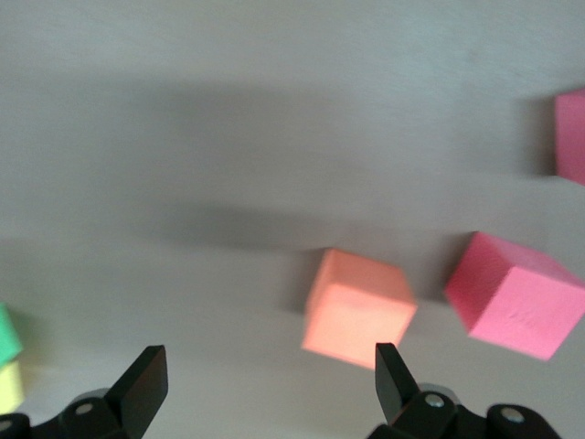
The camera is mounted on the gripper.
How far do I need to slide sideways to line up with the orange block @ (360,304)? Reply in plain English.
Answer: Best guess: 5.8 centimeters to the right.
How far do I need to slide sideways to line up with the deep pink-red foam cube @ (569,104)? Reply in plain English.
Answer: Best guess: 19.4 centimeters to the right.
How far do I need to slide sideways to line up with the green block @ (9,333)? Reply in plain English.
Answer: Best guess: 27.8 centimeters to the left.
Project the fingertip-to-orange block @ (360,304) vector onto the approach axis: how long is it? Reply in plain English.
Answer: Approximately 8.6 centimeters.
How far does the deep pink-red foam cube @ (569,104) lie from the point of view of this shot? Reply in plain English.
Answer: It's 23.2 centimeters away.
